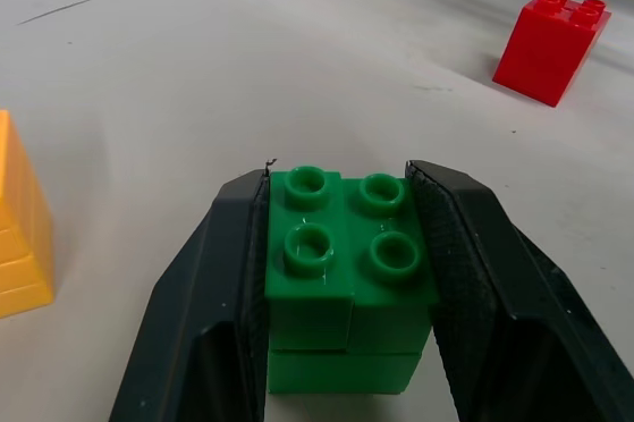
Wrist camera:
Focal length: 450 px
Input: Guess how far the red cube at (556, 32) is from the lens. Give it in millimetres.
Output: Somewhere near 193 mm.
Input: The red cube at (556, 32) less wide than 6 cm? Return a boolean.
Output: True
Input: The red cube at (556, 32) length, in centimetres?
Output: 4.7 cm or so.
